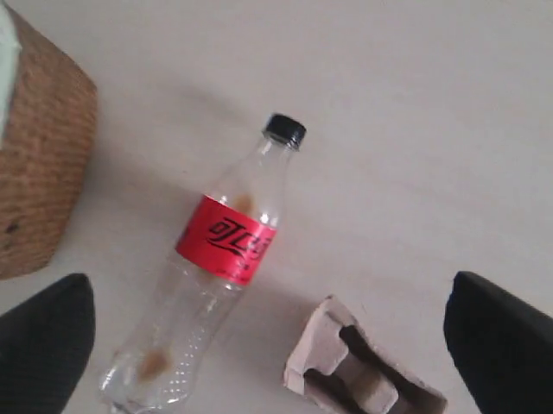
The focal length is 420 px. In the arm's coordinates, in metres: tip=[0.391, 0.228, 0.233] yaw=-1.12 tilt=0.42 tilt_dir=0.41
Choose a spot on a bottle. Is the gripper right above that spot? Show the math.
Bottle: pixel (223, 243)
Going straight down, the gripper lands at: (263, 250)
Gap right in the picture ~ -0.029 m
Gap up in the picture ~ 0.005 m
Picture right, in the arm's axes = (cos(yaw), sin(yaw)) = (cos(-1.12), sin(-1.12)) = (0.436, -0.900)
Picture up, in the arm's axes = (-sin(yaw), cos(yaw)) = (0.900, 0.436)
Move = gap right * picture right + gap up * picture up = -0.029 * (0.436, -0.900) + 0.005 * (0.900, 0.436) = (-0.008, 0.028) m
Goal = tip + move = (0.391, 0.228) + (-0.008, 0.028) = (0.383, 0.256) m
Distance to move = sqrt((-0.008)**2 + 0.028**2) = 0.029 m
Lined up (within 0.02 m)? 0.029 >= 0.02, so no
